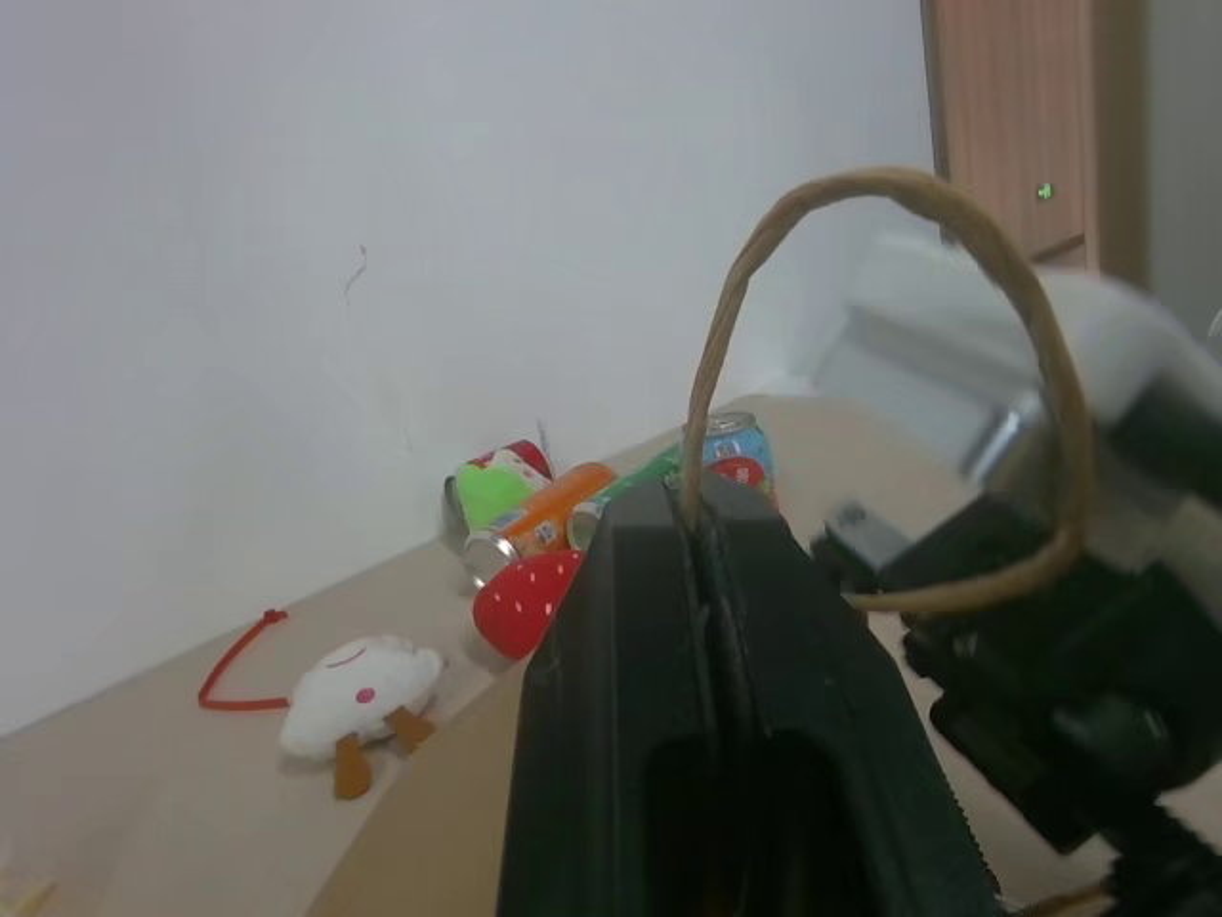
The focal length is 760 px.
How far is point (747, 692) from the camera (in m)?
0.060
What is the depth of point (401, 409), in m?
0.686
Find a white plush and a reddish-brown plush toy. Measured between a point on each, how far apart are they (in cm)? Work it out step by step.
White plush: pixel (371, 677), depth: about 41.2 cm
Reddish-brown plush toy: pixel (516, 606), depth: about 44.4 cm
Difference in the image plane: about 8.3 cm
Depth difference = 44.4 - 41.2 = 3.2 cm
Total distance = sqrt(difference in the image plane^2 + depth difference^2) = sqrt(8.3^2 + 3.2^2) = 8.9 cm
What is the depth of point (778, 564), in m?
0.070
